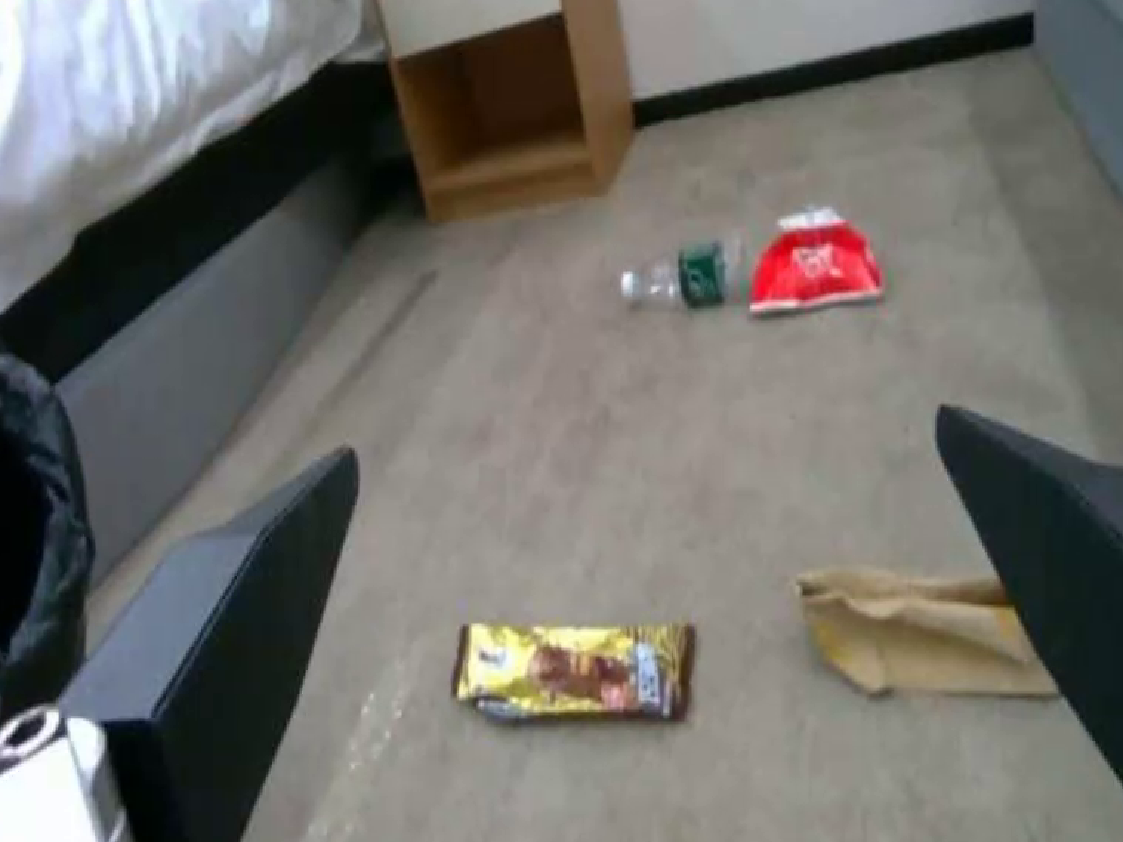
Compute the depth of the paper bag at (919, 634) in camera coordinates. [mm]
Around 516 millimetres
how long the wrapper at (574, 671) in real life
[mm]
Around 203 millimetres
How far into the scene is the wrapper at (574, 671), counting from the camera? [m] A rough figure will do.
Around 0.60 metres
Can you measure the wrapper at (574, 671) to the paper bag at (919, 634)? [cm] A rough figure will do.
Around 26 centimetres
